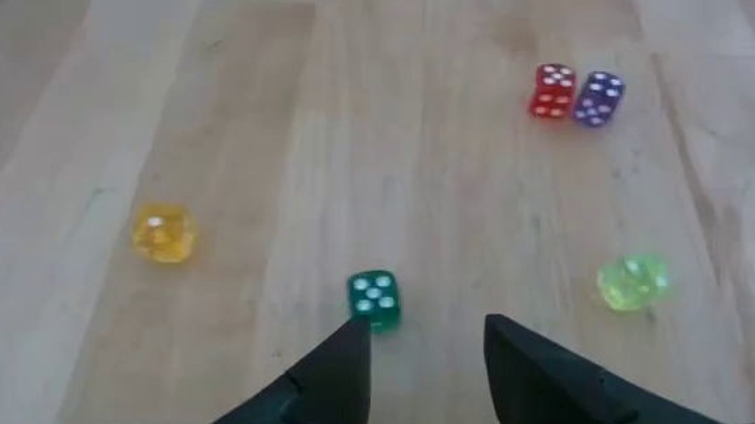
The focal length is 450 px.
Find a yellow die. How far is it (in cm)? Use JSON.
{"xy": [162, 233], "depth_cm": 12.9}
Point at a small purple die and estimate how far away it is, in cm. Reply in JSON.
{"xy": [598, 96], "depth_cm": 15.3}
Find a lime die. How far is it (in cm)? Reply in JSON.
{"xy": [631, 281], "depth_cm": 12.5}
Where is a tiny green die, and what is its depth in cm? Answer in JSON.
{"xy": [375, 299], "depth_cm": 11.9}
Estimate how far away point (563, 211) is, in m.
0.146
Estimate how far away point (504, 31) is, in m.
0.183
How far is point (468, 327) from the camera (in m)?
0.129
